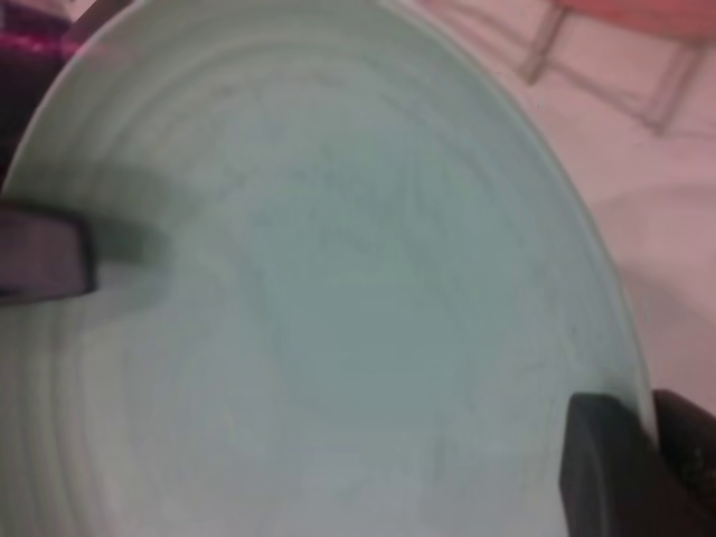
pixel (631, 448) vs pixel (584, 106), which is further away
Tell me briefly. Between pixel (631, 448) and pixel (584, 106), the one lying at greater depth is pixel (584, 106).
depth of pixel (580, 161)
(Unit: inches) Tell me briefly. The depth of pixel (580, 161) is 12.8 inches.
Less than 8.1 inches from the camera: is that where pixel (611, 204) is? nope
